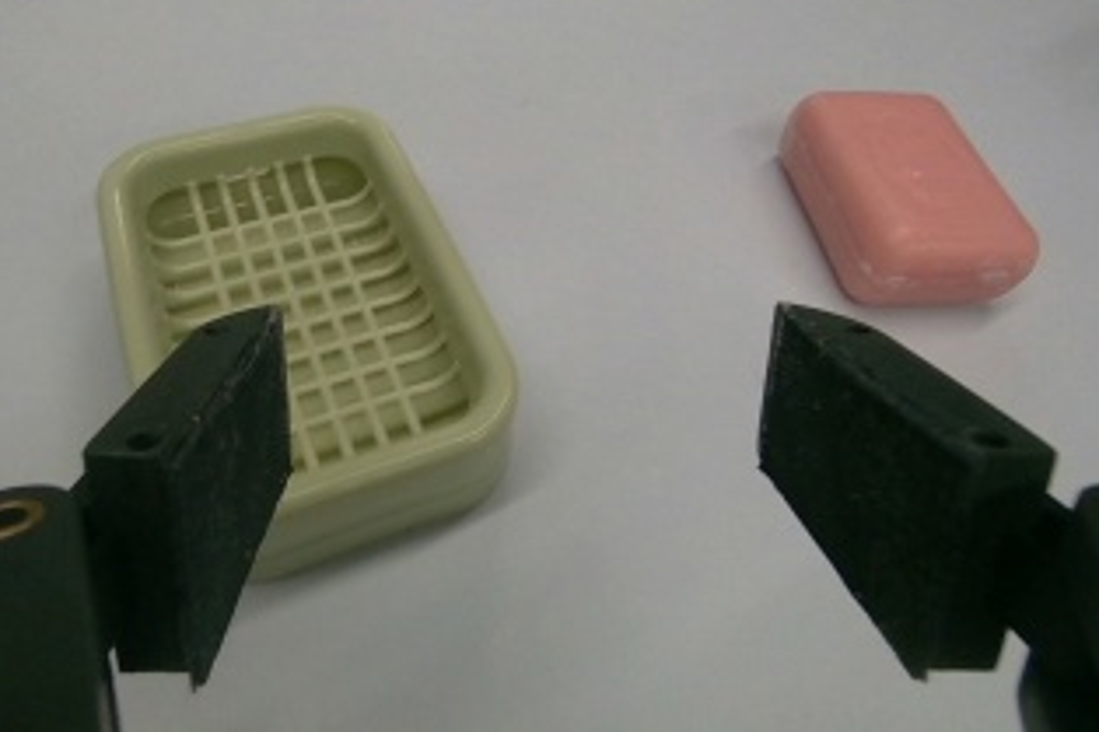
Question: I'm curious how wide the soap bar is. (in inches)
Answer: 2.3 inches

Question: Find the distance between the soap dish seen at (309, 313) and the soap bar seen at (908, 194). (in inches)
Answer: 7.2 inches

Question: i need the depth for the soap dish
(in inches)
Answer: 8.2 inches

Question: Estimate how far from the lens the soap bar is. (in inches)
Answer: 9.1 inches

